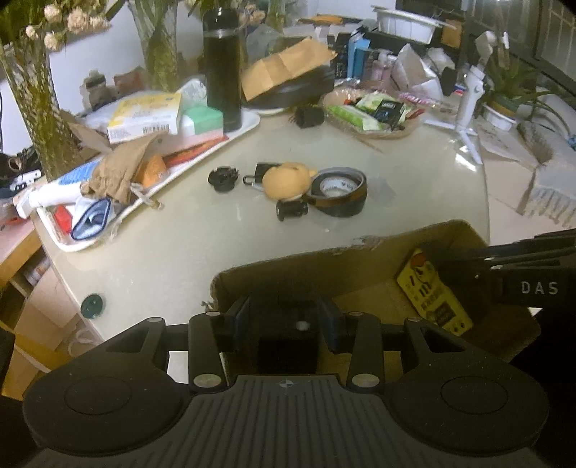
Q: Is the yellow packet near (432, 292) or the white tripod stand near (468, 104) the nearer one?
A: The yellow packet
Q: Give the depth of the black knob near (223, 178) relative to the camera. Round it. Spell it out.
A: Fourteen inches
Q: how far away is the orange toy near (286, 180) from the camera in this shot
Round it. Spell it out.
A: Twelve inches
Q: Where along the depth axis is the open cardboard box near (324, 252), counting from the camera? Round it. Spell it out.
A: Eight inches
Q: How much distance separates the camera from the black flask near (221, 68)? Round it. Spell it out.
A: Fifteen inches
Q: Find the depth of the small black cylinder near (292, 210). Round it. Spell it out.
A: Twelve inches
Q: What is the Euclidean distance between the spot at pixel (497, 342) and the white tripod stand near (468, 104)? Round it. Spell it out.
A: Twenty-one inches
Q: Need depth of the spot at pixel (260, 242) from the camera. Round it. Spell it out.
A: Twelve inches
